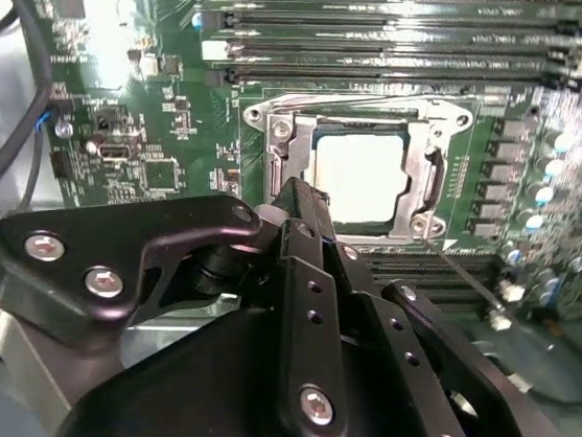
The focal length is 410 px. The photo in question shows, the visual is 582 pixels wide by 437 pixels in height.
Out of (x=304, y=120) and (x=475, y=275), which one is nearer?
(x=304, y=120)

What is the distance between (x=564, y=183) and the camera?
0.689 ft

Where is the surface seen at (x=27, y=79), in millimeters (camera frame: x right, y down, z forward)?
(-124, -65, 188)

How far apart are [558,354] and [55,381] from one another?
25.4 cm

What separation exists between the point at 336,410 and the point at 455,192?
0.558ft

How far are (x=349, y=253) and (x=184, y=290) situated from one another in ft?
0.172

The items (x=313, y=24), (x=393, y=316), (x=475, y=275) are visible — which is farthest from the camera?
(x=475, y=275)

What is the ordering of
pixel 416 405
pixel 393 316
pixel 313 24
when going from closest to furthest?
pixel 416 405 → pixel 393 316 → pixel 313 24

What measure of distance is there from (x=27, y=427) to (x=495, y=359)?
235mm

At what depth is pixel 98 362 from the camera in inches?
2.60

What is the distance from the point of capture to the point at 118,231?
0.265 feet

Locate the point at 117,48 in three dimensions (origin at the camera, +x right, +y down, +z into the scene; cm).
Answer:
(-7.4, -7.2, 17.2)

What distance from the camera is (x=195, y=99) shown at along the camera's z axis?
183 mm

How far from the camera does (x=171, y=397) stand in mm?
60

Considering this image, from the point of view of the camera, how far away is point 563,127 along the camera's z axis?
7.73 inches

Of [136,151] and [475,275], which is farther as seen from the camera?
[475,275]

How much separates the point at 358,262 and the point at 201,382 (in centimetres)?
7.2

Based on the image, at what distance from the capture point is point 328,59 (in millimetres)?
176

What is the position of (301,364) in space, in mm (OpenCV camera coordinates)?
(2, 24, 68)

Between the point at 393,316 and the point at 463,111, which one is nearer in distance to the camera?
the point at 393,316

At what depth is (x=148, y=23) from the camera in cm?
16.8

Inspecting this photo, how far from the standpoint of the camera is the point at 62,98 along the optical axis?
180mm

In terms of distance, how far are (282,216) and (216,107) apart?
0.073 m
